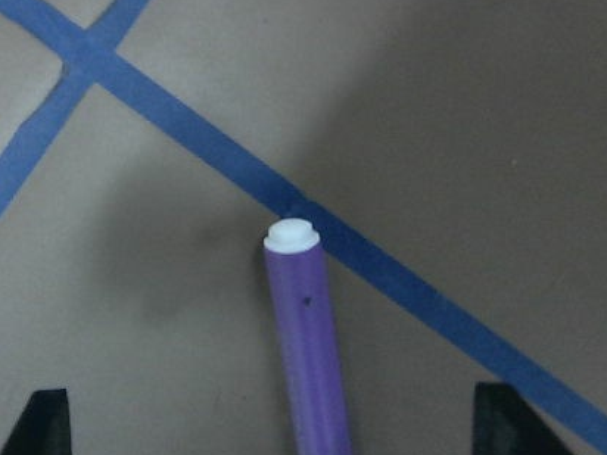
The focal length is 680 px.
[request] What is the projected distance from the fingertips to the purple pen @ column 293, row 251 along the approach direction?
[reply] 0.025 m
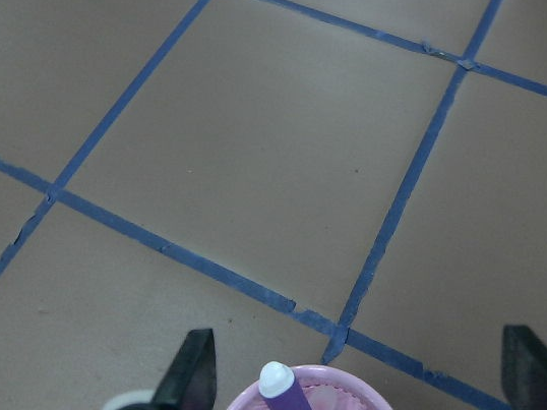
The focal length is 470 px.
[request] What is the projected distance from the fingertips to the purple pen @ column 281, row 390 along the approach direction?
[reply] 0.027 m
